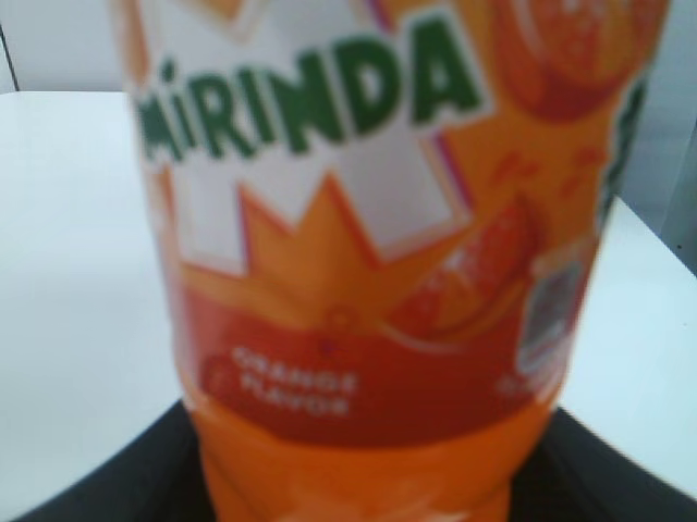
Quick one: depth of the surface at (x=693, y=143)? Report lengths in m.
0.67
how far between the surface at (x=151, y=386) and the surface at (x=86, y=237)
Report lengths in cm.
15
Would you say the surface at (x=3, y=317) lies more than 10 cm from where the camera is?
yep
